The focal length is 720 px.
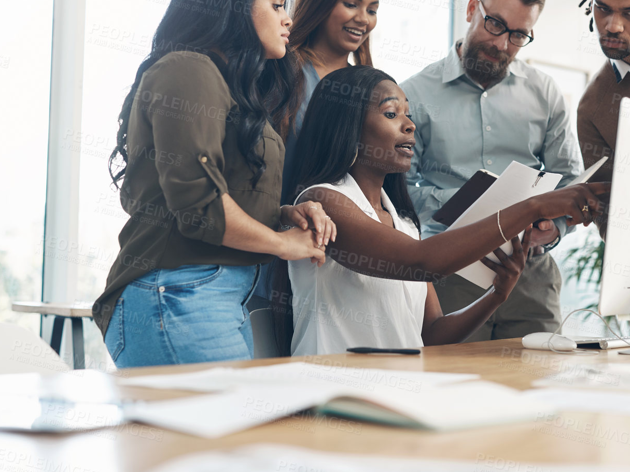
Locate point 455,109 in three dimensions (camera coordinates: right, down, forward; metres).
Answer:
(0.49, -0.45, 2.47)

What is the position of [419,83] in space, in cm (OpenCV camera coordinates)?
(38, -55, 256)

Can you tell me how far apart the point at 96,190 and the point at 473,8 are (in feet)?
5.83

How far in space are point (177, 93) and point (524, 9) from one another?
4.76ft

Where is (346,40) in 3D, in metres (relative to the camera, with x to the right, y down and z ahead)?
(0.09, -0.59, 2.13)

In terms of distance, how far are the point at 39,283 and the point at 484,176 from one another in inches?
83.5

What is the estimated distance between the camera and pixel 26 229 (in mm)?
3066

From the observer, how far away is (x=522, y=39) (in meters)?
2.41

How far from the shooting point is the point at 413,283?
1.77 m

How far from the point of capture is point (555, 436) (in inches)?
25.2

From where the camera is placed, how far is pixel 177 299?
4.44 feet

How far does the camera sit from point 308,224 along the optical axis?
5.07 feet

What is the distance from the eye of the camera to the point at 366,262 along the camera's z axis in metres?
1.65

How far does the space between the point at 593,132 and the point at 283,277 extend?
3.26 feet

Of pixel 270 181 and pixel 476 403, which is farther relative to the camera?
pixel 270 181

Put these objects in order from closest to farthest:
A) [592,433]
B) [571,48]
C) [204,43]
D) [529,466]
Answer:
[529,466] → [592,433] → [204,43] → [571,48]

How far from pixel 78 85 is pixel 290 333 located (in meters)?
1.77

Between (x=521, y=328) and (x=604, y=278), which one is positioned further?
(x=521, y=328)

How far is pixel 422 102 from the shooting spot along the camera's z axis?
2.50 metres

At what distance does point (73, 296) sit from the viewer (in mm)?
3144

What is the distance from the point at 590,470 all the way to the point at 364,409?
0.22m

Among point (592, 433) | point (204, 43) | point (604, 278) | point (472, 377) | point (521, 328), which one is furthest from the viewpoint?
point (521, 328)
